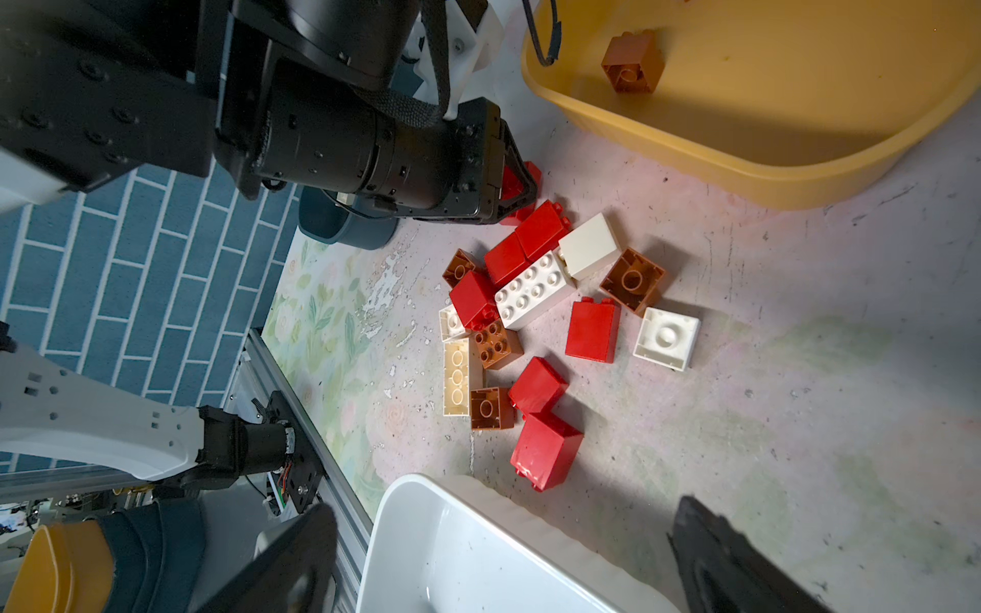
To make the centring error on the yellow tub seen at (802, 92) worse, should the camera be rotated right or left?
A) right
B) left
B
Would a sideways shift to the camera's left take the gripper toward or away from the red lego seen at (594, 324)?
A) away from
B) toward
A
